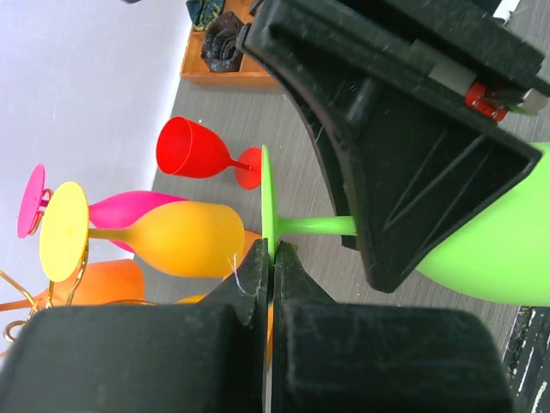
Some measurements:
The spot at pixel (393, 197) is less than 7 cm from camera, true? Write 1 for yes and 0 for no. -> 0
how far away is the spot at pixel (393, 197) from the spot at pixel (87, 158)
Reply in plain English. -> I'd say 70.3 cm.
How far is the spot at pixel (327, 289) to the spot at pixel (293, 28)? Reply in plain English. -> Just about 44.4 cm.
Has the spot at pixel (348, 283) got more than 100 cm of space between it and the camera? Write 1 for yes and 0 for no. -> 0
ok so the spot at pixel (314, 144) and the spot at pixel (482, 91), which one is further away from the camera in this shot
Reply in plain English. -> The spot at pixel (314, 144) is more distant.
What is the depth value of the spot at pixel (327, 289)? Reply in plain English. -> It's roughly 48.9 cm from the lens.
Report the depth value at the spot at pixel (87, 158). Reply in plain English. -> Somewhere near 67.7 cm.
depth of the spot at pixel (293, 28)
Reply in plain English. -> Maybe 8.3 cm.
